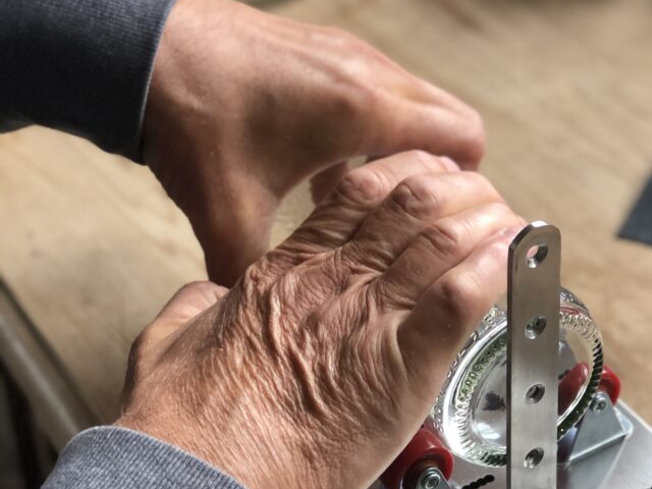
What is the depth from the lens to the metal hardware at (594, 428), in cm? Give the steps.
Edges: (560, 464), (620, 409)
Actual size across the view ~ 3.9 cm
Apparent size = sqrt((620 - 560)**2 + (464 - 409)**2) = 81 px
Focal length ~ 1280 px
Depth = focal length * actual size / apparent size = 1280 * 3.9 / 81 = 61.6 cm
